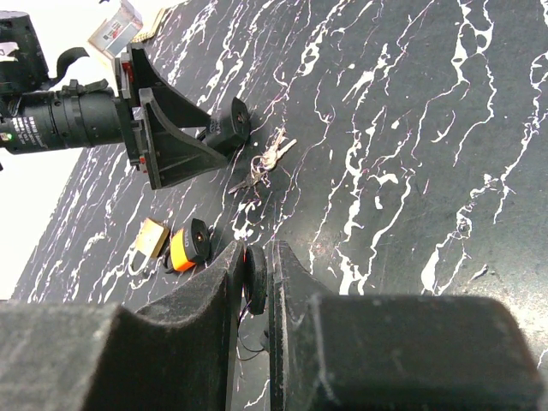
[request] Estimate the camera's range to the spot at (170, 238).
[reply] Approximately 409 mm
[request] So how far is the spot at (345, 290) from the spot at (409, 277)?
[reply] Approximately 48 mm
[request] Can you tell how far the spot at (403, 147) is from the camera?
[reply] Approximately 261 mm
